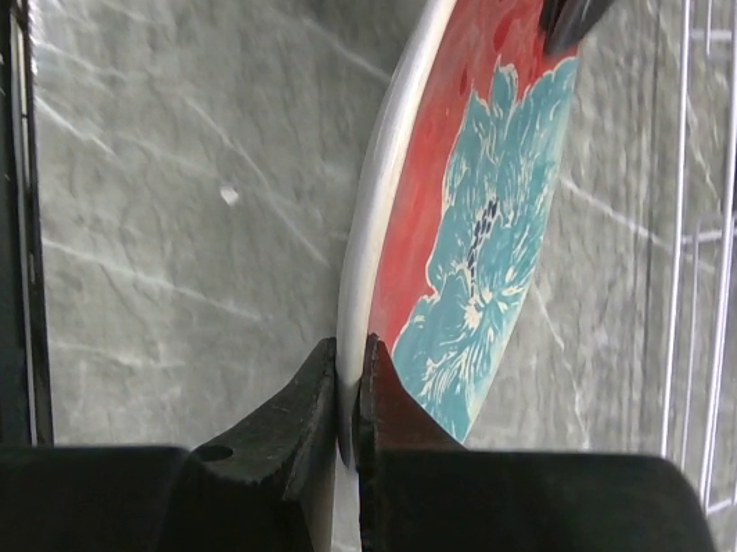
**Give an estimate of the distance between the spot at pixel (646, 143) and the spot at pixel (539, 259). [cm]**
Somewhere around 9.8 cm.

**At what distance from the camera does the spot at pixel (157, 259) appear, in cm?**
About 23.0 cm from the camera.

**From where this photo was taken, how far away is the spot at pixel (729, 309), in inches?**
It's roughly 14.5 in from the lens.

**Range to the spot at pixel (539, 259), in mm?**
It's 302 mm away.

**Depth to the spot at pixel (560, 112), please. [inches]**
10.9 in.

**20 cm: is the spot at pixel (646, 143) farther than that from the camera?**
yes

